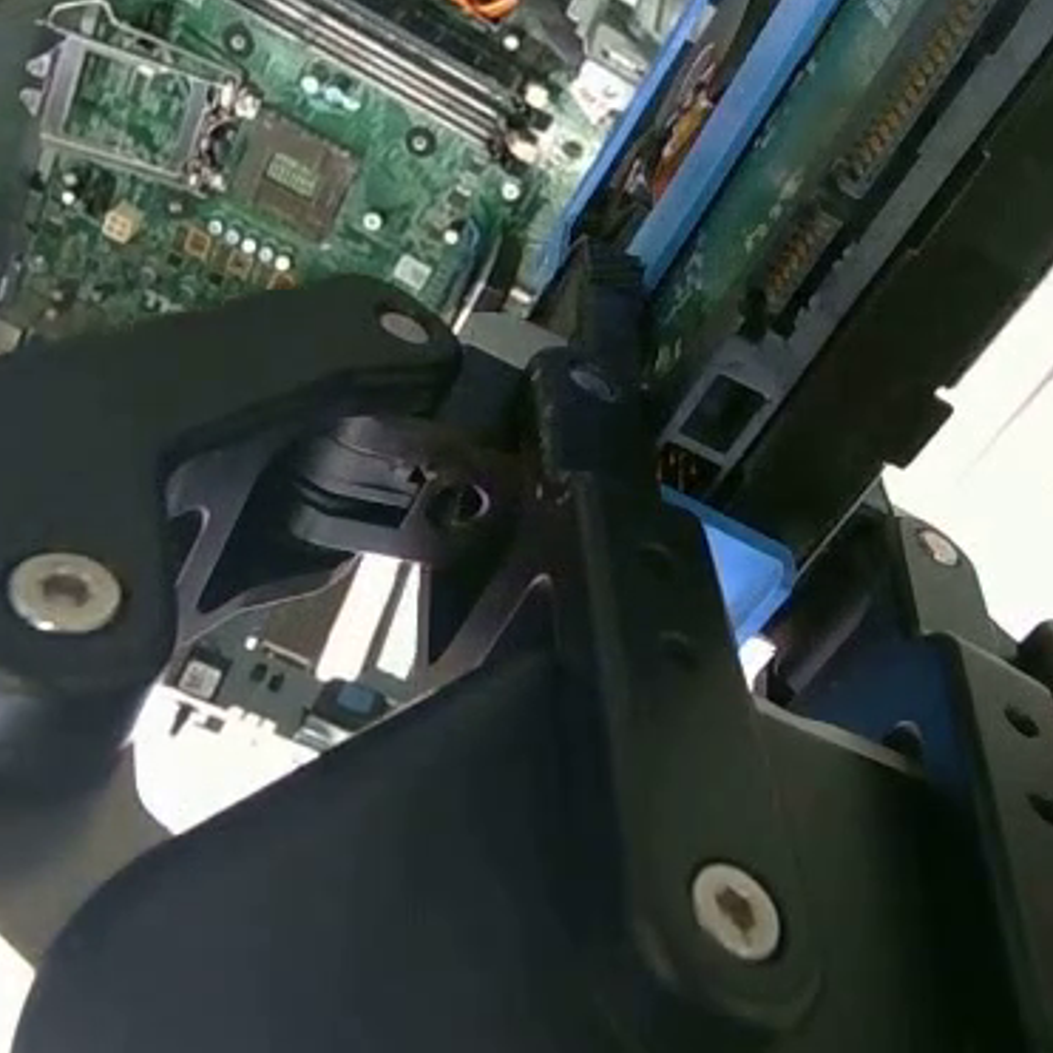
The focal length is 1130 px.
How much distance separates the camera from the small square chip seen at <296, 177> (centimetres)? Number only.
43.9
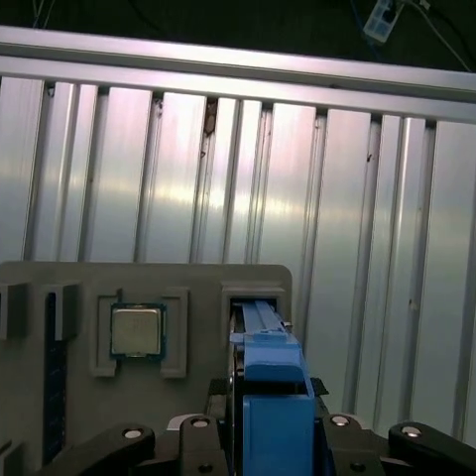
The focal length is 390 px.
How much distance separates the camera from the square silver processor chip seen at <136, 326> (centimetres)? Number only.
25.9
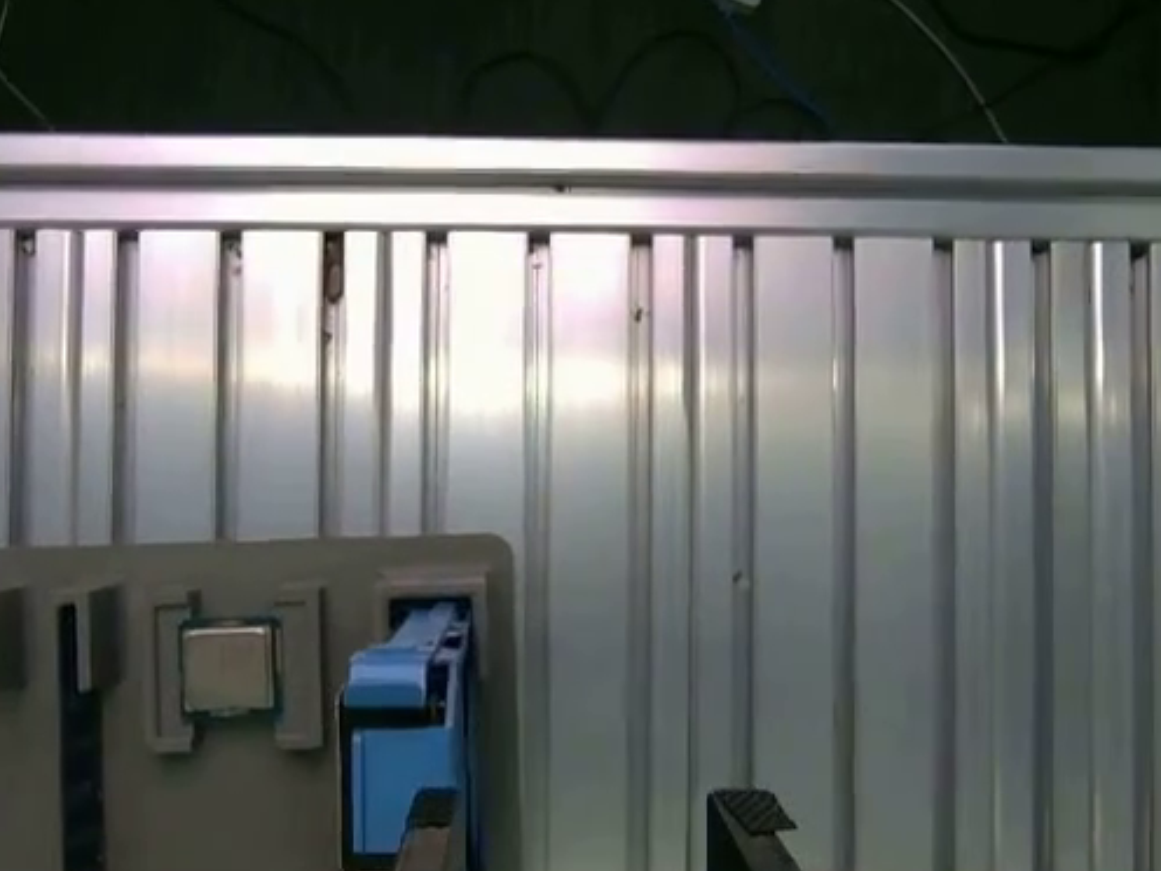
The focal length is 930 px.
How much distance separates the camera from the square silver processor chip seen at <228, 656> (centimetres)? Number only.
33.4
